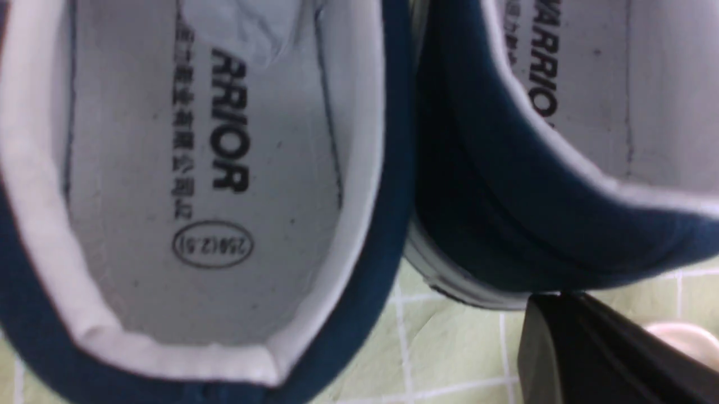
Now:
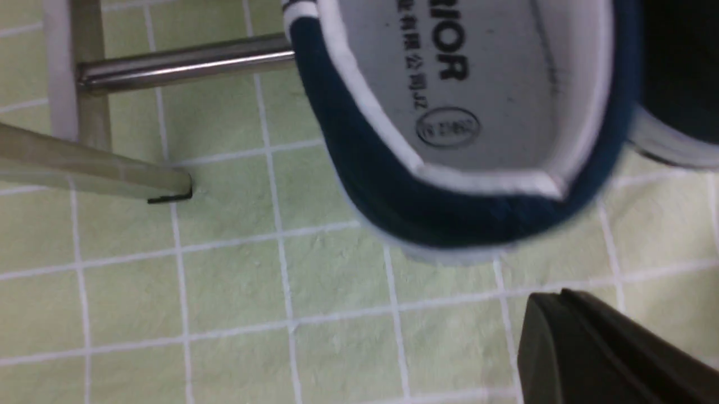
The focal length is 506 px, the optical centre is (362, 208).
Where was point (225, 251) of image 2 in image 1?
out of view
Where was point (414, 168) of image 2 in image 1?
[83, 331]
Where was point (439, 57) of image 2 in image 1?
[215, 163]
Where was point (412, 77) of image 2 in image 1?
[177, 181]
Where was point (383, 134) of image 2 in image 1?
[53, 279]
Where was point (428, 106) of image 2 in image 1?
[192, 217]
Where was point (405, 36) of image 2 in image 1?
[177, 133]
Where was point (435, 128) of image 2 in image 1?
[197, 243]
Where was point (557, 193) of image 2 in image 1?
[273, 377]
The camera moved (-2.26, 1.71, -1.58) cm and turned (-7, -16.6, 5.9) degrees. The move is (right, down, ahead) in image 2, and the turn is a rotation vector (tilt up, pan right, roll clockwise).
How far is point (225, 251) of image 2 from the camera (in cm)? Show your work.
In image 1: out of view, so can't triangulate
Depth by eye ≈ 23.8 cm
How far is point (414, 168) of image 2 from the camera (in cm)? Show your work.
In image 1: (83, 331)
Lens distortion: small
With the camera's turn undone = (83, 331) rotated by (7, 16.6, -5.9) degrees = (265, 275)
Parallax in x = 265 − 414 = -149 px
Pixels from centre = 265 − 362 = -97 px
Depth = (focal length × move right − pixels from centre × move ahead) / parallax = (506 × (-2.26) − (-97) × (-1.58)) / (-149) = (-1143.56 − 153.26) / (-149) = -1296.82 / (-149) = 8.7 cm
